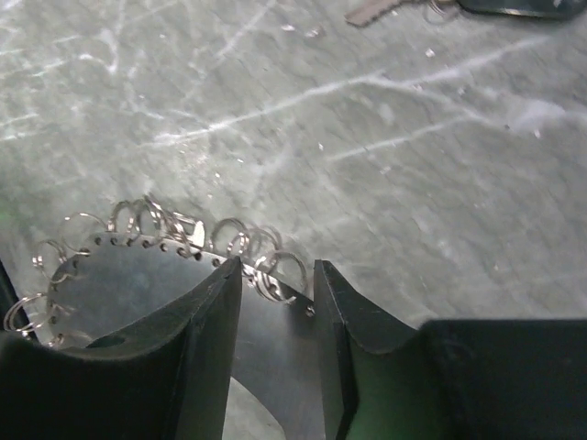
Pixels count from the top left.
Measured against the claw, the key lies right.
